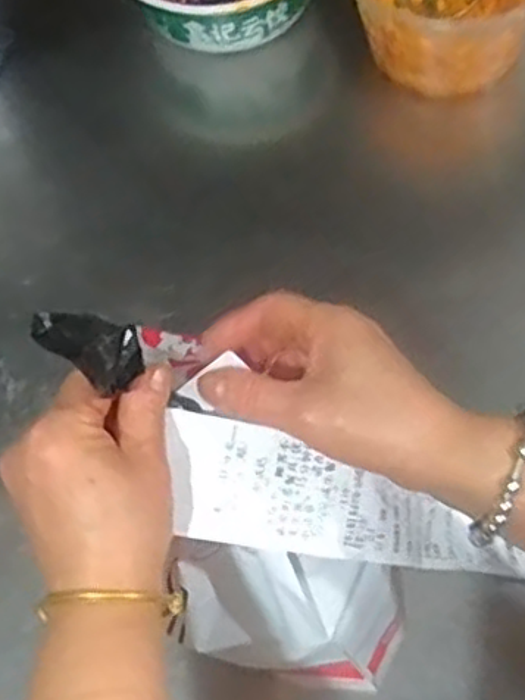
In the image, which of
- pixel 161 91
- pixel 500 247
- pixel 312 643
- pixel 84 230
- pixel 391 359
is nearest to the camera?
pixel 391 359

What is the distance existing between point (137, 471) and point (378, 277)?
1.063 feet

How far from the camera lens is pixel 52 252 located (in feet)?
2.238

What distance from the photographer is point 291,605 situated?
0.433 metres

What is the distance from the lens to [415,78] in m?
0.678

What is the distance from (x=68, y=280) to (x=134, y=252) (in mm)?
52

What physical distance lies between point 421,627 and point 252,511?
172 mm

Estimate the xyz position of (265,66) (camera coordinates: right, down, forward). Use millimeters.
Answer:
(5, -240, 764)

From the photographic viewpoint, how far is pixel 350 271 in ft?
2.084

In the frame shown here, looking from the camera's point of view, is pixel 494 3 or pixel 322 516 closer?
pixel 322 516

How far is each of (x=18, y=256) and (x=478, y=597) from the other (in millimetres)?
418

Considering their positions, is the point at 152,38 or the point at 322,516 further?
the point at 152,38

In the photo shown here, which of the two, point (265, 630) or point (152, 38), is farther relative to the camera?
point (152, 38)

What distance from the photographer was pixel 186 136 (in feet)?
2.374

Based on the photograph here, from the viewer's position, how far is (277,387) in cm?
37.8

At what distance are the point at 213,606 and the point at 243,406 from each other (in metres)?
0.137

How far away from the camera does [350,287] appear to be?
0.634m

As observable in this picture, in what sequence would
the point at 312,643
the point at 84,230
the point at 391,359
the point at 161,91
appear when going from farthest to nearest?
the point at 161,91 > the point at 84,230 > the point at 312,643 > the point at 391,359

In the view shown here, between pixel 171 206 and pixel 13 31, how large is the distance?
210 mm

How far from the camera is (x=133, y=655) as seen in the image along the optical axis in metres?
0.317

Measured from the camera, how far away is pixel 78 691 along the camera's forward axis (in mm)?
306

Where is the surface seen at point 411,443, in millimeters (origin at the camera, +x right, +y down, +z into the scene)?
(61, 39, 351)

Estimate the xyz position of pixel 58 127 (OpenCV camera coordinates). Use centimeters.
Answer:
(-16.5, -18.1, 75.2)
